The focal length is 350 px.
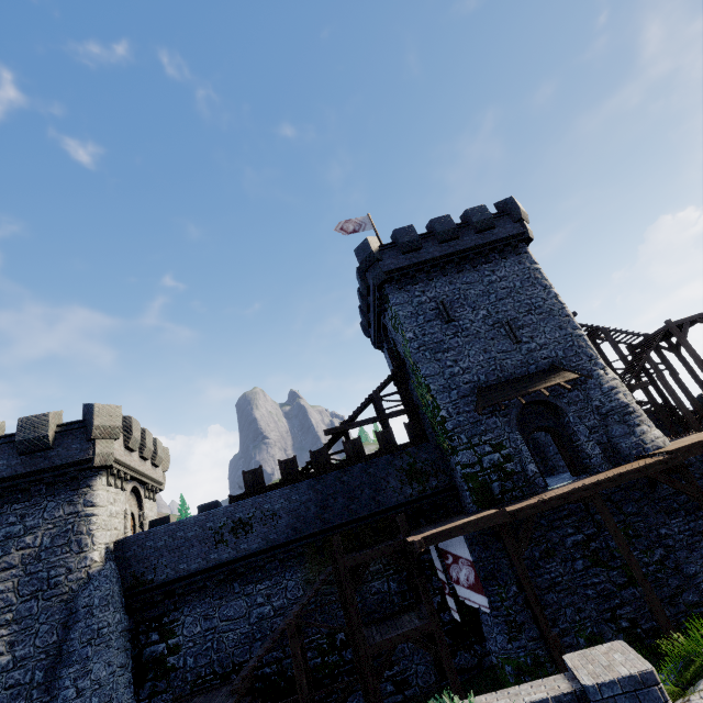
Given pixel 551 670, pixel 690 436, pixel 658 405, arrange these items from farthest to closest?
pixel 658 405 > pixel 690 436 > pixel 551 670

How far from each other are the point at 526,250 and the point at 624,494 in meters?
14.7

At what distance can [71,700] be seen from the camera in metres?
13.5

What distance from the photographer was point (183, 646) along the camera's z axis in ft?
54.0

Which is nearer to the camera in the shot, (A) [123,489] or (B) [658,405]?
(A) [123,489]

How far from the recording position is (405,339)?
20.9 metres

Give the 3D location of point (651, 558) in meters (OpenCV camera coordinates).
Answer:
(12.81, 8.83, 14.99)

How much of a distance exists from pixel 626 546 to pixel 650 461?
3665 millimetres

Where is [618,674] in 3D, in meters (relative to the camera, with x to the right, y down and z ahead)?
(3.82, 4.62, 5.02)

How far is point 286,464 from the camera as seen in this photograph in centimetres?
2055

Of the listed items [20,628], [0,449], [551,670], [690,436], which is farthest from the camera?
[690,436]

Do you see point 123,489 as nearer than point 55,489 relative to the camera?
No

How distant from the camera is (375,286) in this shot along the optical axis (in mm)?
23078

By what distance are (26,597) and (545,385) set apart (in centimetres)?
2591

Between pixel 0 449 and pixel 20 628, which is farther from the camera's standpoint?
pixel 0 449

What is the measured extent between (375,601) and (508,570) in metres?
6.72

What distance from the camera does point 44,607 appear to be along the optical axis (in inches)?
592

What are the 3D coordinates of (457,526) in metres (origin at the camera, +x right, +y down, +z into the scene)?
(4.21, 6.95, 13.95)

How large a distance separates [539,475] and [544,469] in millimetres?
9151

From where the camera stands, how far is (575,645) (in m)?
13.7

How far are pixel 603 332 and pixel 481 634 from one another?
2064 centimetres

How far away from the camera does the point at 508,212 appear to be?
23500mm

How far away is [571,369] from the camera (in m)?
19.4
